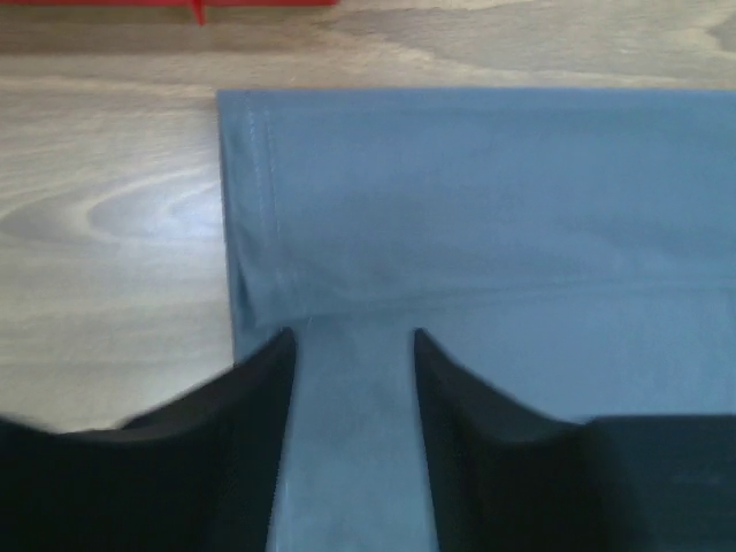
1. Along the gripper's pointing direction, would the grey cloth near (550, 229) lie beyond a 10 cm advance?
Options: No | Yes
No
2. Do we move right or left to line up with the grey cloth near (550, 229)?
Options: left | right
right
